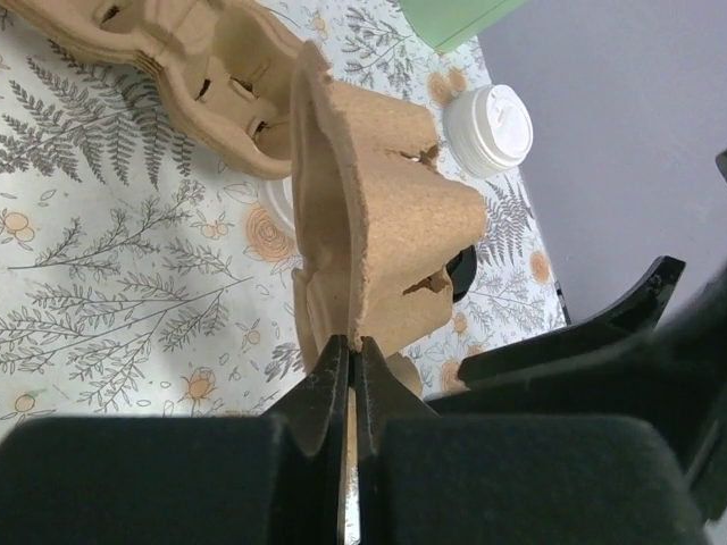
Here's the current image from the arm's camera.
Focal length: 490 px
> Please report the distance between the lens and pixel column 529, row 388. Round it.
16 centimeters
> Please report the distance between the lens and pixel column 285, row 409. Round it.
9 centimeters
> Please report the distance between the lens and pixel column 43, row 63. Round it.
28 centimeters
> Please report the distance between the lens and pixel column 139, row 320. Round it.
28 centimeters
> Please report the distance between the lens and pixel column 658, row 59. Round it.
54 centimeters
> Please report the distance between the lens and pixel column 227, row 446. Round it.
3 centimeters
